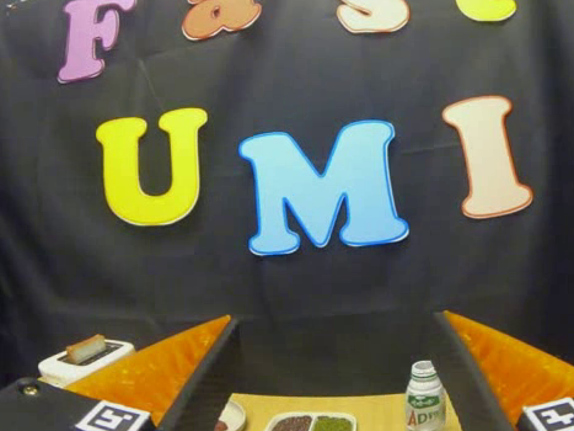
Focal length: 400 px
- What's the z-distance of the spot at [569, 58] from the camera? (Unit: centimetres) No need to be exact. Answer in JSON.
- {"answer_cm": 72}
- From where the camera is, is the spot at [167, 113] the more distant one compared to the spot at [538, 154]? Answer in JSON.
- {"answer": true}
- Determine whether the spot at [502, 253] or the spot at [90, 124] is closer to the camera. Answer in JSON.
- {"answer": "spot at [502, 253]"}
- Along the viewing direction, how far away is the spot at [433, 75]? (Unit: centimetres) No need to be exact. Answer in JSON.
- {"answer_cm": 81}
